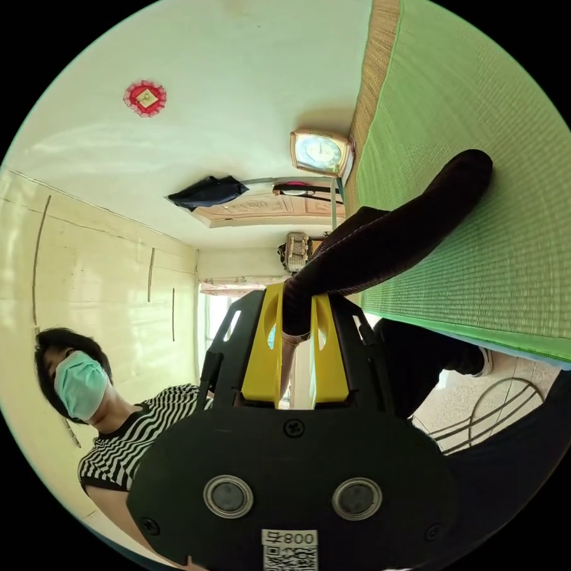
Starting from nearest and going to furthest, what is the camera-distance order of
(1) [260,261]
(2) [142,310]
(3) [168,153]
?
(3) [168,153]
(2) [142,310]
(1) [260,261]

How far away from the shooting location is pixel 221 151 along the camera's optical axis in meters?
1.030

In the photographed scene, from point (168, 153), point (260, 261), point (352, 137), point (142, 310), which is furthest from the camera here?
point (260, 261)

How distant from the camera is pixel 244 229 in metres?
2.549

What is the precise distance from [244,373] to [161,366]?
3683 millimetres

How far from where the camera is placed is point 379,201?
0.567 meters

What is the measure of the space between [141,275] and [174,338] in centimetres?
142.2

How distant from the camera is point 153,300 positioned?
2538 millimetres

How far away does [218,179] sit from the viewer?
1.371m

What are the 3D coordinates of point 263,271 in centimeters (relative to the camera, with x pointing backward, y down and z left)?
(-334.5, -26.7, 42.3)

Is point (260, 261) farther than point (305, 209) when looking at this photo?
Yes

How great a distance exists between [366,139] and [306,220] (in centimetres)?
170.6

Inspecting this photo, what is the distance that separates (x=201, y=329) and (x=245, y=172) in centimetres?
348.3

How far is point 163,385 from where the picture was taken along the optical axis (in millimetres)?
2550

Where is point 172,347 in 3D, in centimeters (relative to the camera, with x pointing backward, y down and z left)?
(-295.7, 117.5, 221.4)

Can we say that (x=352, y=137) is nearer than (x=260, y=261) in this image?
Yes

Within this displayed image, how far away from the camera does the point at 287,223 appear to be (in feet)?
7.525

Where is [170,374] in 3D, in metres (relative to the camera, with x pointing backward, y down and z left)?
(-2.792, 1.700, 2.271)

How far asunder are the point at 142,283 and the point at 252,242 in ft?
6.499

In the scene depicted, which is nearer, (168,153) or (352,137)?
(352,137)

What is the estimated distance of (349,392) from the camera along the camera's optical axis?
5.8 centimetres

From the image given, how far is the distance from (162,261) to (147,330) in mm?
1185

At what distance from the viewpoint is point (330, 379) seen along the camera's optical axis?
63mm
